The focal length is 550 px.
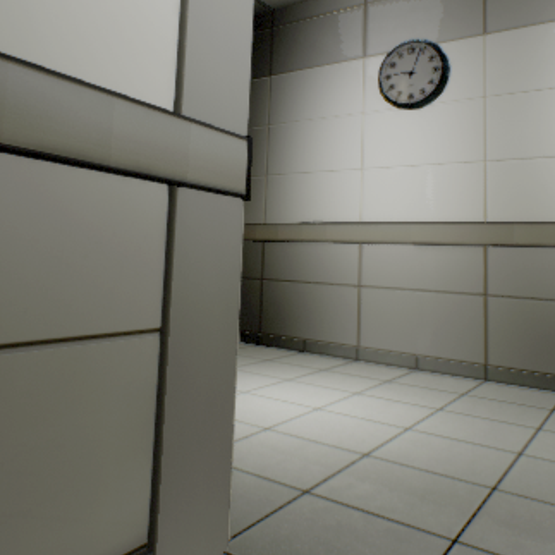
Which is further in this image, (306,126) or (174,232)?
(306,126)

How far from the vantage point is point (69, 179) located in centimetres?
112

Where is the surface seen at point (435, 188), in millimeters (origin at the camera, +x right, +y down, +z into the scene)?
(1245, -736, 4394)

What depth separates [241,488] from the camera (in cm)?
204

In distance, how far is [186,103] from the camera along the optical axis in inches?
53.7

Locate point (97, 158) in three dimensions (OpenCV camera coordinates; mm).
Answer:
(-383, -254, 1118)

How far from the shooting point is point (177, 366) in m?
1.41

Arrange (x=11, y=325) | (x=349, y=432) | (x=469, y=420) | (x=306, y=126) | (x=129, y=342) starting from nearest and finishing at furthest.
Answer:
(x=11, y=325), (x=129, y=342), (x=349, y=432), (x=469, y=420), (x=306, y=126)

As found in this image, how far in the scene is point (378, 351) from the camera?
4.66 m

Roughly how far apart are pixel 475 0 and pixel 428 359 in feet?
9.30

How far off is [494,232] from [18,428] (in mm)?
3739

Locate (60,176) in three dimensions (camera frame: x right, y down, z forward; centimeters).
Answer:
(-45, -21, 110)

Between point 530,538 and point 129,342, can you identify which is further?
point 530,538

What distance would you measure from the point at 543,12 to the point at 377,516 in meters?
3.75

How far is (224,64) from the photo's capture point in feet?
4.86

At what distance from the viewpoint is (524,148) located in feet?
13.3

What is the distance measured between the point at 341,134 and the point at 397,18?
1.10 metres

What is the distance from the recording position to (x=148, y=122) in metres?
1.23

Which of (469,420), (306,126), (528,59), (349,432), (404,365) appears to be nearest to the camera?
(349,432)

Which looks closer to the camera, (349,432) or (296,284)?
(349,432)

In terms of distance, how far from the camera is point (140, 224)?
1298 mm

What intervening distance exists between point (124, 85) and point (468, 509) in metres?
1.75

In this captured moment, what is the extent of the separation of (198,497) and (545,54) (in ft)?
12.9
